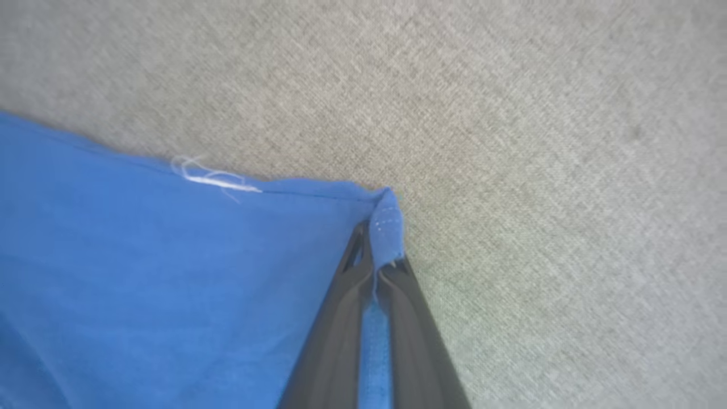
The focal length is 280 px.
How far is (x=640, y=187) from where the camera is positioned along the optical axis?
0.104 metres

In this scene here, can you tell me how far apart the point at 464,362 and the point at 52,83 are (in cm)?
18.6

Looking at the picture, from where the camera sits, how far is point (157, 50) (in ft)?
0.314

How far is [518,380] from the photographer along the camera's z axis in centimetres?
10.8

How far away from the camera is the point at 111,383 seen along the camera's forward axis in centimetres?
10.5

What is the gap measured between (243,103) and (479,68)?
8.4 cm

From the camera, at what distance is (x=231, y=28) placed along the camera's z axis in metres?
0.096

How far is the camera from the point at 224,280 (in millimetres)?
100

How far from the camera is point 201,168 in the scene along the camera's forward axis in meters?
0.098

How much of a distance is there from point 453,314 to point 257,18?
0.419ft

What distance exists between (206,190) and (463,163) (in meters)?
0.091

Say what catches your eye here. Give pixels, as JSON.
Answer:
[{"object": "loose white thread", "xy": [210, 178]}]

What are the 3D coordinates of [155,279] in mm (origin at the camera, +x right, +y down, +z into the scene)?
(-75, 28, 100)

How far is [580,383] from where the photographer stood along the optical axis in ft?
0.357

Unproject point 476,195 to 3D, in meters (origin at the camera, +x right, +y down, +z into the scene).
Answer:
(0.041, -0.003, 0.102)
